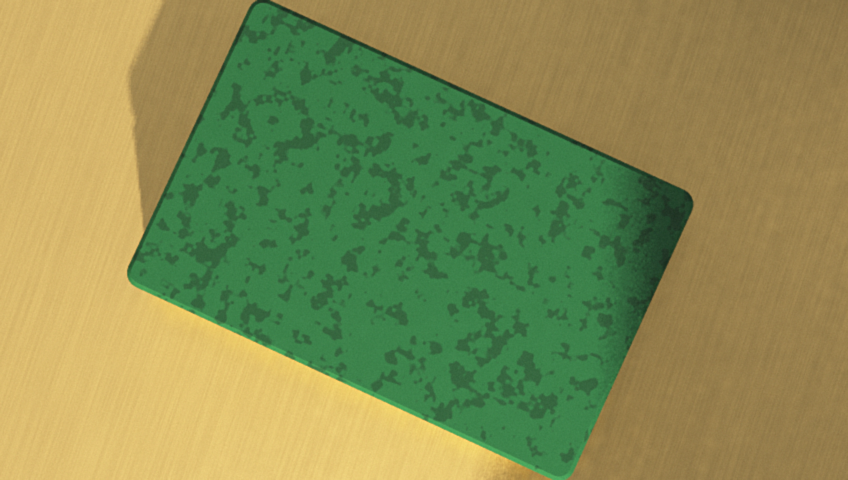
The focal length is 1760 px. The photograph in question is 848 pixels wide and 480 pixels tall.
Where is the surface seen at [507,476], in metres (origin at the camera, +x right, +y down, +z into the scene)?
(0.019, 0.053, 0.396)

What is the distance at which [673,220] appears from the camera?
0.368 m

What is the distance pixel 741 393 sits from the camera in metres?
0.396

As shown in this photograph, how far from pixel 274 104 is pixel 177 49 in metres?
0.042

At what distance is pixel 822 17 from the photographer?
0.400 m

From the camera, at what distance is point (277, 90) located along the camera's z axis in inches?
14.56

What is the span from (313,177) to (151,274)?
1.55 inches

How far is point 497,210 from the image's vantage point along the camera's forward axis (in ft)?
1.209

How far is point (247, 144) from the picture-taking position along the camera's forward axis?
0.369 metres

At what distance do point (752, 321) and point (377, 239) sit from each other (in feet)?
0.296

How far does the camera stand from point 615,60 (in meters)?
0.400

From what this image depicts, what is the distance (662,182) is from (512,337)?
4.5 cm

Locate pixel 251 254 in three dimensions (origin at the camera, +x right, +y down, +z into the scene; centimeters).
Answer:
(-3.6, 0.3, 36.8)

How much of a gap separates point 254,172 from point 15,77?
6.9cm

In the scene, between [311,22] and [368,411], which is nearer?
[311,22]

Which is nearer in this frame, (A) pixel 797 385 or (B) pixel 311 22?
(B) pixel 311 22

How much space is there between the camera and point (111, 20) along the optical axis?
40.0 centimetres

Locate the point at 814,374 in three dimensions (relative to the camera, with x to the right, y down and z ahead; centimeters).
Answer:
(8.8, 3.0, 39.6)

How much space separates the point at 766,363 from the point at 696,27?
7.8cm

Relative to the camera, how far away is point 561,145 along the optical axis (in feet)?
1.211
